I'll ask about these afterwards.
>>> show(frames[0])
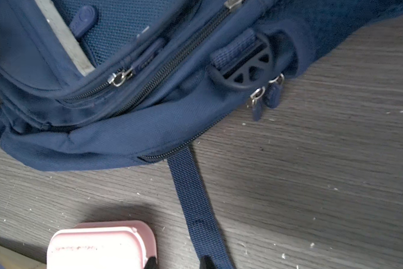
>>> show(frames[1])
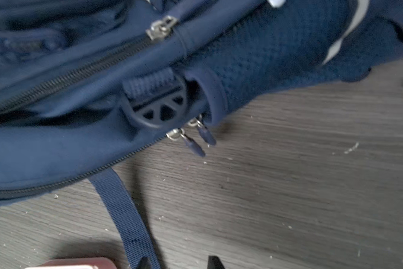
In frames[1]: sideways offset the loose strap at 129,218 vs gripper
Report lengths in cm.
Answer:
5.0cm to the left
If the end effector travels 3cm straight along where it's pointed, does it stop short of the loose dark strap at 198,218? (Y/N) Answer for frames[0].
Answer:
Y
